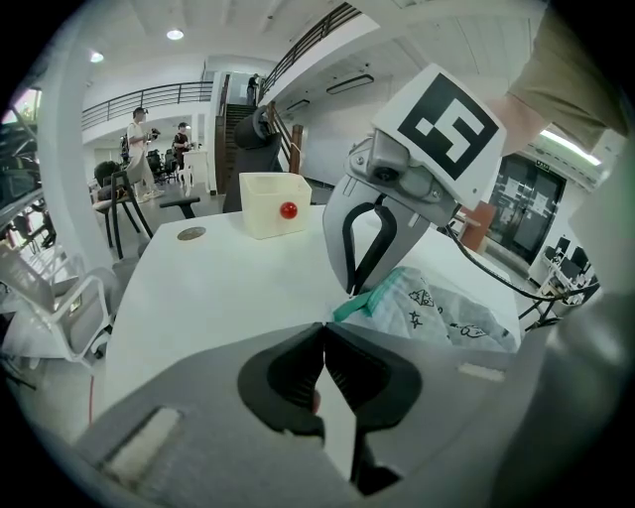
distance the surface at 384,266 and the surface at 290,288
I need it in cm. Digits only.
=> 11.0
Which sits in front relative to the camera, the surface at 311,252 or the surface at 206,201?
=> surface at 311,252
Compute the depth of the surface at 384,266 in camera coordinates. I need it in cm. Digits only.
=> 13.3
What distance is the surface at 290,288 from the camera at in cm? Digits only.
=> 17.6
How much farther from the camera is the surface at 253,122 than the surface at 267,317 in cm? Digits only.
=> 29.4
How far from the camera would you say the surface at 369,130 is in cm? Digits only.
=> 244.9
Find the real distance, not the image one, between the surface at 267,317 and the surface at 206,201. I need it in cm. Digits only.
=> 251.4
